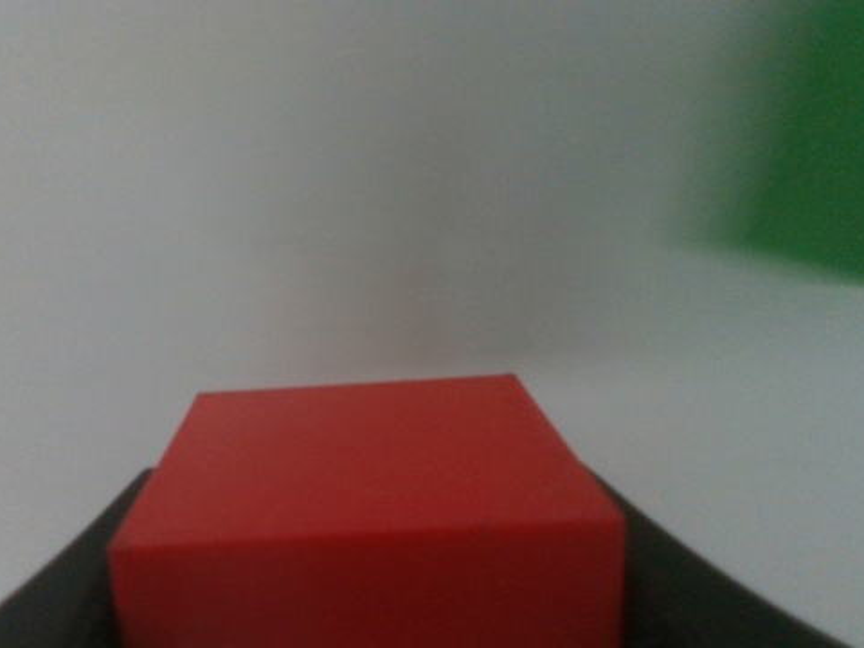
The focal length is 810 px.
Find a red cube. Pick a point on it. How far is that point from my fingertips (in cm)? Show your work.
Where the fingertips would meet: at (371, 524), depth ≈ 11.9 cm
Red cube: at (364, 504), depth ≈ 9.5 cm
Forward = object depth - fingertip depth = 9.5 - 11.9 = -2.4 cm
Right of the fingertips ≈ -0.2 cm
Down from the fingertips ≈ -0.8 cm
Distance = √(forward² + right² + down²) = √((-2.4)² + (-0.2)² + (-0.8)²) = 2.5 cm
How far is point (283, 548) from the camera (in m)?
0.088
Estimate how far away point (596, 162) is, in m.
0.165
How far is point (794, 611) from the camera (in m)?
0.188
